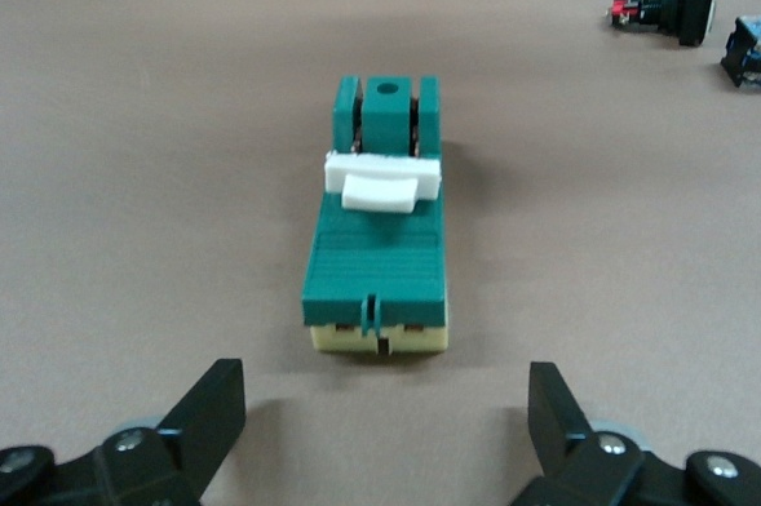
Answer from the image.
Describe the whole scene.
A device with a coloured plastic body and a white handle sits on a plain greyish-beige surface. Two black gripper jaws reach in from the bottom corners, and a couple of small, mostly dark parts are partly visible at the top right.
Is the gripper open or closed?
The gripper is open, with its two jaws spread wide apart.
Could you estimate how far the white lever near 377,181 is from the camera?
approx. 0.166 meters
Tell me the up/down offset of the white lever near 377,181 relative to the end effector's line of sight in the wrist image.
up by 0.069 meters
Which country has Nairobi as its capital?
Kenya
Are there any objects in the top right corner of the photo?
Yes, a couple of small objects are partly visible there.
